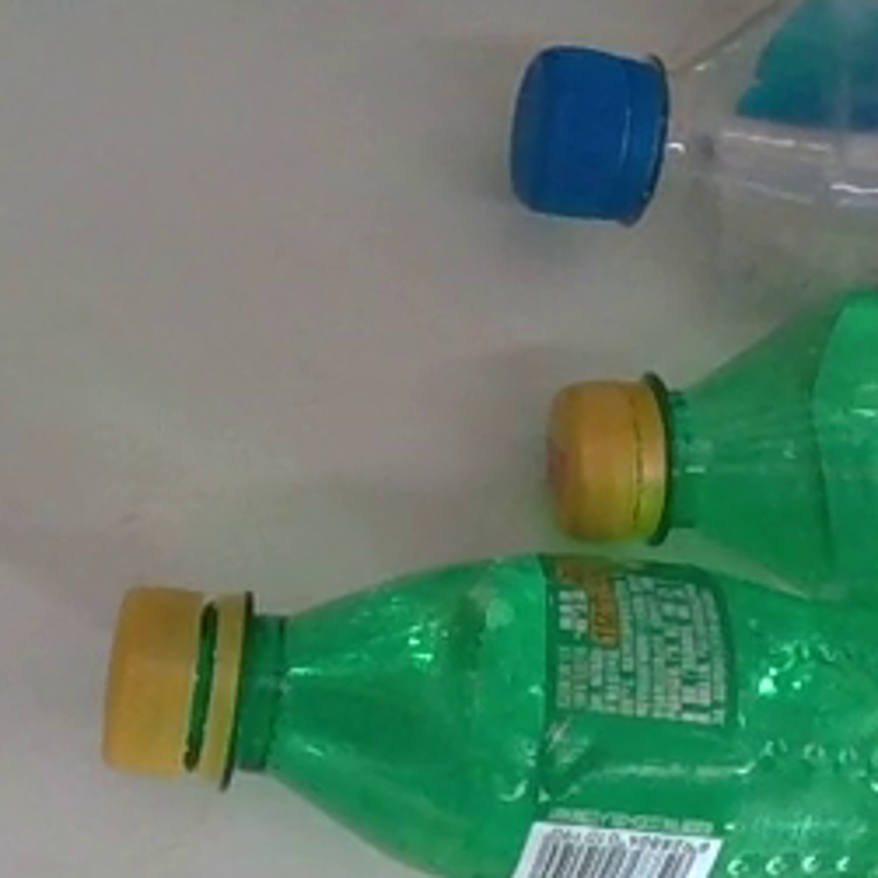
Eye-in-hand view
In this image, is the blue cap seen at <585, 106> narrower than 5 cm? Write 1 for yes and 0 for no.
1

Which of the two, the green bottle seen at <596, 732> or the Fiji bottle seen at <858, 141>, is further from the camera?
The Fiji bottle is the farther one.

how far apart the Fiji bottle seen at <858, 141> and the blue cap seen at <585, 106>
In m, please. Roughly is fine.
Best guess: 0.05 m.

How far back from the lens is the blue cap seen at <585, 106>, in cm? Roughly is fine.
That's 25 cm.

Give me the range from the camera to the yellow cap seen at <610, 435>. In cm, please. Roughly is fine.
Maybe 25 cm.

